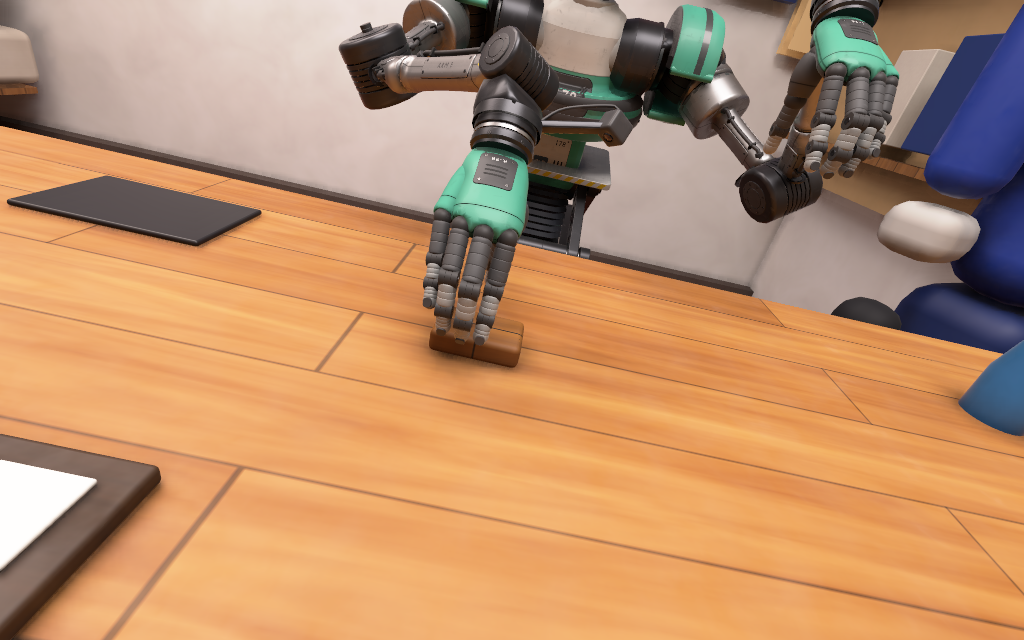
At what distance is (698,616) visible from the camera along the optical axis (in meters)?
0.28

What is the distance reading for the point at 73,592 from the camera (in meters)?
0.23

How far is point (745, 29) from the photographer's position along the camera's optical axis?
2.33 meters

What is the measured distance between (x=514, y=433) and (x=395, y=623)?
6.61 inches

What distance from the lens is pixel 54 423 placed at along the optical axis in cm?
30.4

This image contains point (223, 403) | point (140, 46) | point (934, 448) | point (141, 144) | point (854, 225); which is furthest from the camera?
point (141, 144)

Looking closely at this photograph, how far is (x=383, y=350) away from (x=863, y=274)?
7.523 feet

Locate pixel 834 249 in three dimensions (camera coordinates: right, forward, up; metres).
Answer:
(1.543, 2.250, 0.337)

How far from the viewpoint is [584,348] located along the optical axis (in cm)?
53.0

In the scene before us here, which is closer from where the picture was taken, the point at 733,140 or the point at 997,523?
the point at 997,523

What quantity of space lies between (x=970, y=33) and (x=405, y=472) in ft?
7.33

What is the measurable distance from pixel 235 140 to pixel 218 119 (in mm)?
133

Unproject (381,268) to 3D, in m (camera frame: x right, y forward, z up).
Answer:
(-0.166, 0.598, 0.065)

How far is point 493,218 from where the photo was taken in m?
0.39

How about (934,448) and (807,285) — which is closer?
(934,448)

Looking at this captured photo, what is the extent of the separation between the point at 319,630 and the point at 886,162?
206.5 cm

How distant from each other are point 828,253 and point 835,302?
0.28 m

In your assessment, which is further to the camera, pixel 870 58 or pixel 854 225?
pixel 854 225

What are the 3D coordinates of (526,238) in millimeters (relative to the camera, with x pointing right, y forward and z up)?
(31, 997, 173)

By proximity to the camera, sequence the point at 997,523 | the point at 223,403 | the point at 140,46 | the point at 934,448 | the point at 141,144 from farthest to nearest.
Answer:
1. the point at 141,144
2. the point at 140,46
3. the point at 934,448
4. the point at 997,523
5. the point at 223,403

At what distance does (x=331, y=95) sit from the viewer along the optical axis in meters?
2.62

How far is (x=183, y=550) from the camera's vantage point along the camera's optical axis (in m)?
0.25

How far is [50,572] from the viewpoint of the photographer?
0.720 ft
